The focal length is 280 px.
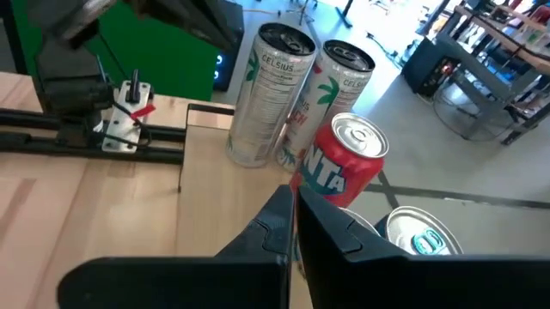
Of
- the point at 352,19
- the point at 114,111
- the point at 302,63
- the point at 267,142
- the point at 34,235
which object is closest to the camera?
the point at 302,63

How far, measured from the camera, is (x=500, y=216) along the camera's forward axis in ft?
6.62

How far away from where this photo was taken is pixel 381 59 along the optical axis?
3474mm

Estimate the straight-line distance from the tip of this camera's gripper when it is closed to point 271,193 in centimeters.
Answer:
21.6

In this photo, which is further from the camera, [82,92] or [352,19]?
[352,19]

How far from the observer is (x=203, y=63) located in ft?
4.74

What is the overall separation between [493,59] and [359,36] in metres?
1.52

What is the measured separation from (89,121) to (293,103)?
12.61 inches

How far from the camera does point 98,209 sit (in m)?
0.40

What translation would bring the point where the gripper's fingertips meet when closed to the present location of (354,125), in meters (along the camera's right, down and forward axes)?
(0.062, -0.042, 0.140)

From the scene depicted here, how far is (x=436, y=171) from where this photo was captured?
2183mm

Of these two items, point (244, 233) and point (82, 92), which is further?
point (82, 92)

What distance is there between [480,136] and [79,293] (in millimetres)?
3464

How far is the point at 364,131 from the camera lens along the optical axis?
0.25 meters

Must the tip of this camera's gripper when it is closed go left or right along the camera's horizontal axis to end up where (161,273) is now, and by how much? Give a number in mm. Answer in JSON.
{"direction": "left", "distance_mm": 24}

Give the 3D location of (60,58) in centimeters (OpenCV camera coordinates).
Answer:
(-27.0, -11.8, 35.0)

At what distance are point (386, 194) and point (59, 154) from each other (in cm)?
177.9

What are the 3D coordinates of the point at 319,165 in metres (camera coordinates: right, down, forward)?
(0.040, 0.012, 0.242)

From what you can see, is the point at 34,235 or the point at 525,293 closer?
the point at 525,293

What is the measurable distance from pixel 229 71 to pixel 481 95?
2516 millimetres

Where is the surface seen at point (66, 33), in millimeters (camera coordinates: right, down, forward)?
(-133, -76, 178)

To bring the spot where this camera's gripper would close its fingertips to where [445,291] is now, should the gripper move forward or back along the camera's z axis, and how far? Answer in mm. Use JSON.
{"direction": "back", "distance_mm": 74}

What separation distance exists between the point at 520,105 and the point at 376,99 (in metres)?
1.55

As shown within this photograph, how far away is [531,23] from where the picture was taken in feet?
7.67

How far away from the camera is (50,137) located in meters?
0.44

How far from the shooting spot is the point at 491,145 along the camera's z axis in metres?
2.75

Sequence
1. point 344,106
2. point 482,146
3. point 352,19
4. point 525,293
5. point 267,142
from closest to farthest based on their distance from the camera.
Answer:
point 525,293 < point 344,106 < point 267,142 < point 482,146 < point 352,19
